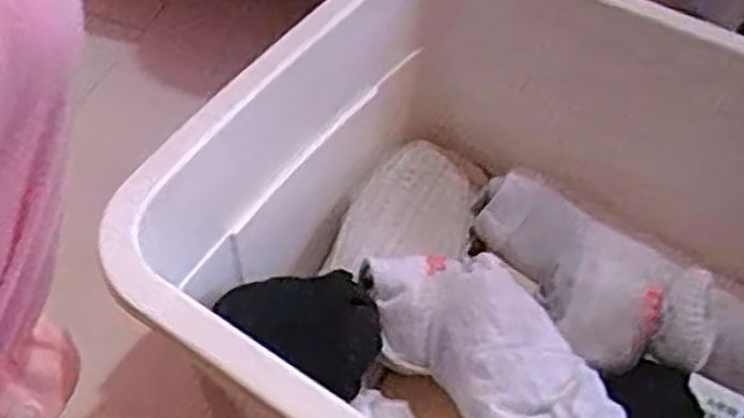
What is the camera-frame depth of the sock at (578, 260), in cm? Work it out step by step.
Edges: (472, 220), (710, 353)
Real size across the view ≈ 17.2 cm
Size in pixels = sqrt((710 - 472)^2 + (353 - 220)^2) = 273 px
Focal length ≈ 860 px
Depth = focal length * real size / size in pixels = 860 * 17.2 / 273 = 54.2 cm
